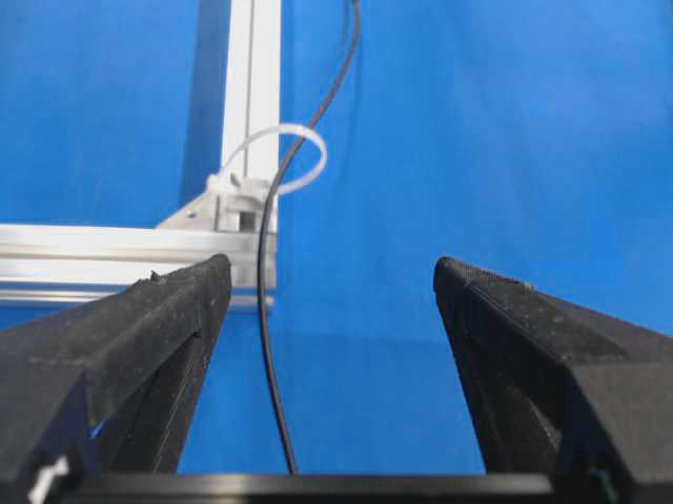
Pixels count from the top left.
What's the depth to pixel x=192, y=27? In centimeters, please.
44.2
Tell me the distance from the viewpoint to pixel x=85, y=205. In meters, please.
0.363
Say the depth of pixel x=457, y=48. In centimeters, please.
46.6
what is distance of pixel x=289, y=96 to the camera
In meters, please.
0.424
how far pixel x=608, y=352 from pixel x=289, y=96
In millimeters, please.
360
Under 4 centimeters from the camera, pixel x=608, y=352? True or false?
false
